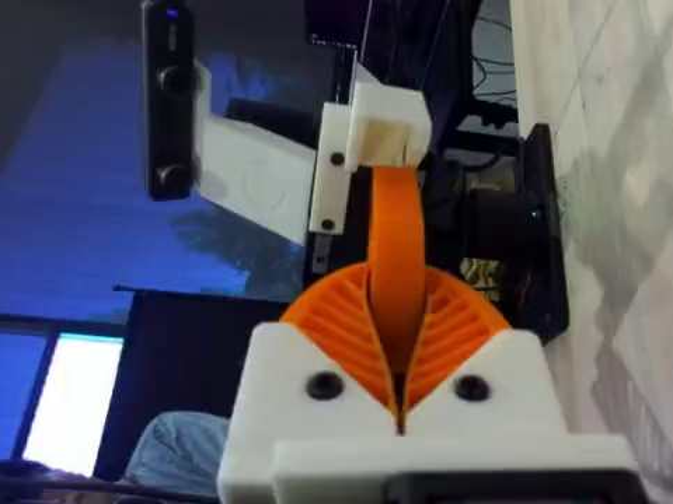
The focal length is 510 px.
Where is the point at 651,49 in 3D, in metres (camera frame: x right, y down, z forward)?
(0.195, -0.126, 0.299)

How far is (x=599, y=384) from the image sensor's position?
0.323 meters

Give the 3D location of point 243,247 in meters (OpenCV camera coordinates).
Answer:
(-0.425, -0.023, 2.424)

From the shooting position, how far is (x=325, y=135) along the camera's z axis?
27.4 cm

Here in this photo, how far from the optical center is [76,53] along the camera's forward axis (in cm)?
262.2

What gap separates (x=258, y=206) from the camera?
1.076ft

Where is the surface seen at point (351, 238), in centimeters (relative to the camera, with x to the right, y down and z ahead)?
(0.9, -0.8, 29.6)

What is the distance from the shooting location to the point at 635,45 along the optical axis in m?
0.318

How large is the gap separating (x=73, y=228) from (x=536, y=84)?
2404 mm

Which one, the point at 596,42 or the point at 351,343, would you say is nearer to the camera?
the point at 351,343

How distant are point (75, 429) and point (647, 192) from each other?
2.519 m

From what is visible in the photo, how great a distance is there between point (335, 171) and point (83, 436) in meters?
2.428

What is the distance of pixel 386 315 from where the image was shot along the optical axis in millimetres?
173

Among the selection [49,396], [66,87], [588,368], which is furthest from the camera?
[66,87]

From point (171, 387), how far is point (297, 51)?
157.9cm

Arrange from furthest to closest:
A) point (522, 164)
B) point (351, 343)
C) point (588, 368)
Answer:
point (522, 164) > point (588, 368) > point (351, 343)

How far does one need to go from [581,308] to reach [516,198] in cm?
11.2

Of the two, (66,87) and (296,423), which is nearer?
(296,423)

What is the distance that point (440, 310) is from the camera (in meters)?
0.170

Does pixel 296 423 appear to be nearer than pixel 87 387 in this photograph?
Yes

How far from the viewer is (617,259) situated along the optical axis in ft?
1.037

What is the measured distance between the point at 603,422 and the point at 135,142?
101.11 inches

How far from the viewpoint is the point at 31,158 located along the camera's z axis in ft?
8.265
